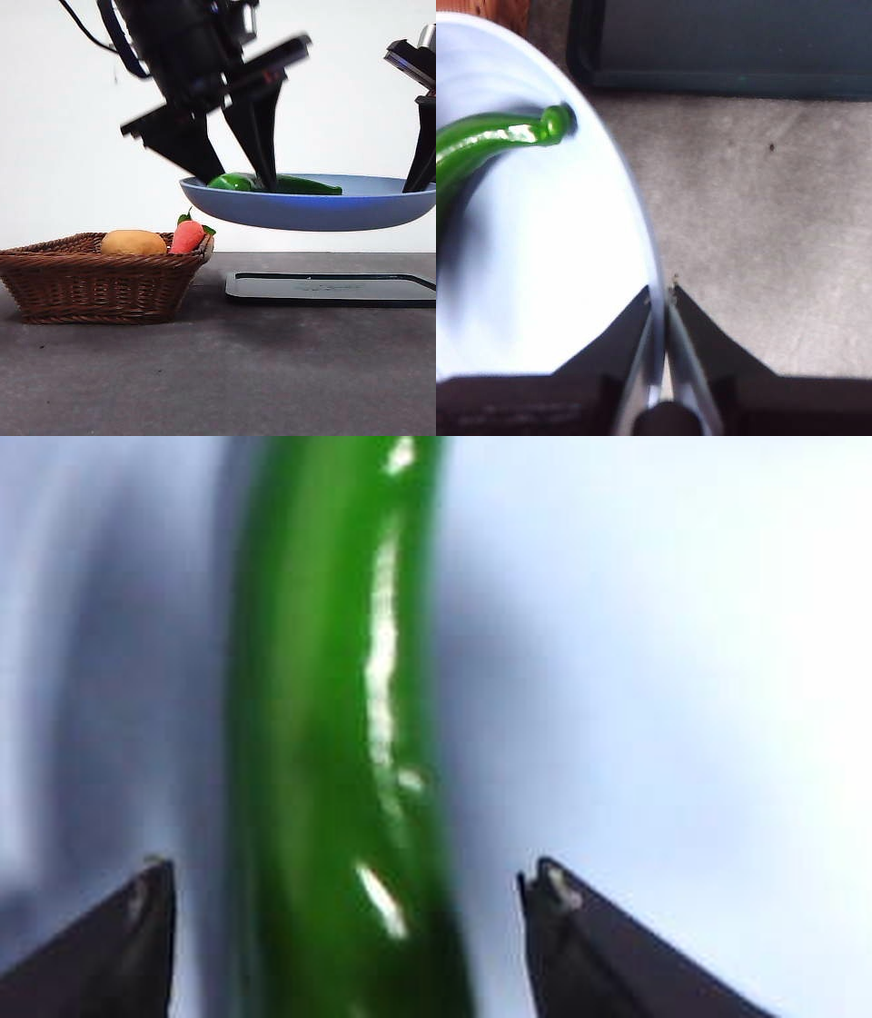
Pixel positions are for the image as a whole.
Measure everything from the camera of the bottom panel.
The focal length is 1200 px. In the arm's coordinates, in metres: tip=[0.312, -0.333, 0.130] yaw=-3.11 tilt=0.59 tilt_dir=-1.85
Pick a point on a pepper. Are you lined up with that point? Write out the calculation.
Pepper: pixel (378, 548)
Where the gripper would land: (314, 902)
Error right in the image ≈ 0.010 m
Error up in the image ≈ 0.049 m
Image right, in the arm's axes = (cos(yaw), sin(yaw)) = (cos(-3.11), sin(-3.11)) = (-1.000, -0.032)
Image up, in the arm's axes = (-sin(yaw), cos(yaw)) = (0.032, -1.000)
Move = error right × image right + error up × image up = 0.010 × (-1.000, -0.032) + 0.049 × (0.032, -1.000) = (-0.008, -0.049) m
New position = tip + move = (0.312, -0.333) + (-0.008, -0.049) = (0.304, -0.382) m
Length of the move = √((-0.008)² + (-0.049)²) = 0.050 m
Lined up (within 0.02 m)? 0.050 ≥ 0.02, so no
